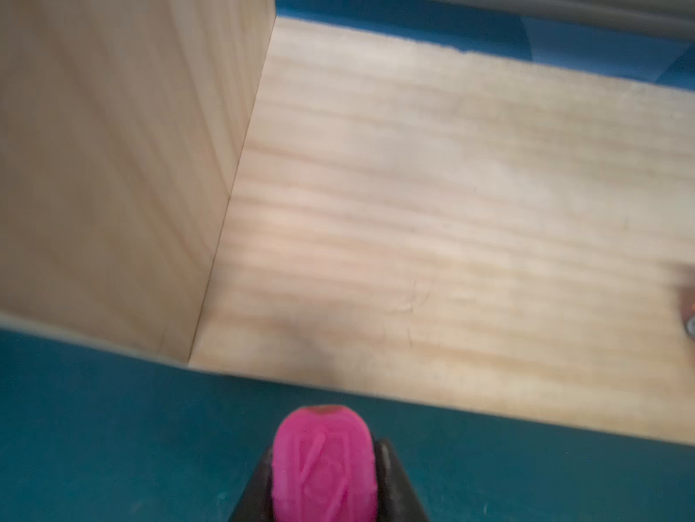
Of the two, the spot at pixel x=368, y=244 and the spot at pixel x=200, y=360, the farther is the spot at pixel x=368, y=244.
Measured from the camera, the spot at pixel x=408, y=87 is 0.181 m away.
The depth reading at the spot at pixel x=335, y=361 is 0.119 m.
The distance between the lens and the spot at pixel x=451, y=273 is 0.142 m.
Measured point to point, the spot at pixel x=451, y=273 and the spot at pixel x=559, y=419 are 0.070 m apart.
